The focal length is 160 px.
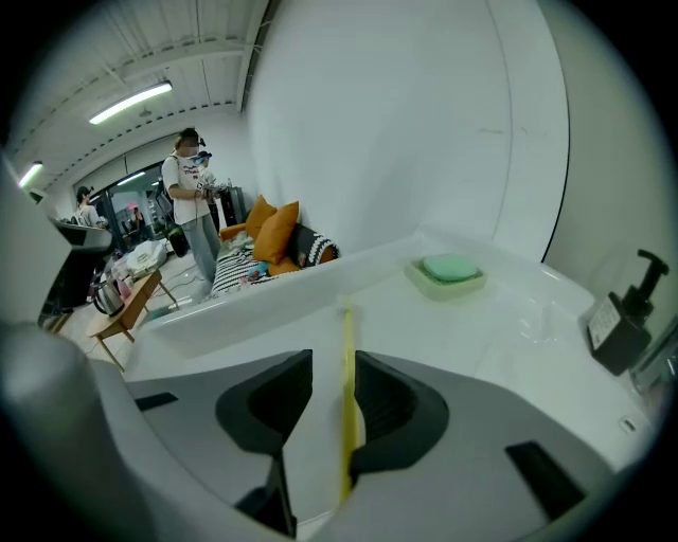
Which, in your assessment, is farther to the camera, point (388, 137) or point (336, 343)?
point (388, 137)

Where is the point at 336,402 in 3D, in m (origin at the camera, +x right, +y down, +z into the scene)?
(0.001, 0.107, 0.112)

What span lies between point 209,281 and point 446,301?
2036 mm

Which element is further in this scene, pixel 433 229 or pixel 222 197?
pixel 222 197

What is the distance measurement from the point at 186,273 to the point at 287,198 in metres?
2.171

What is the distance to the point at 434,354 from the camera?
12.5 centimetres

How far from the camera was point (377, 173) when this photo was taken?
382mm

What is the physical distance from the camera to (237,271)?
1044mm

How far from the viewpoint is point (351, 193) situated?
0.505 metres

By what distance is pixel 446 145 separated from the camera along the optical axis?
0.707 feet

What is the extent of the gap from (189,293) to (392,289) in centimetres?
231.7

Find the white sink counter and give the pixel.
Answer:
(498, 340)

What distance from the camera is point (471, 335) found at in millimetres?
136

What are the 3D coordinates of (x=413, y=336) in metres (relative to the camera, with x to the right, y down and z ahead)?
(0.078, 0.062, 0.144)

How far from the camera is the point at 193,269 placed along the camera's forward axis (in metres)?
2.021

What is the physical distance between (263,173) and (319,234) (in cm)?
158.4

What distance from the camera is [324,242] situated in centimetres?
70.5

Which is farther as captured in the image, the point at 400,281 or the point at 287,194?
the point at 287,194
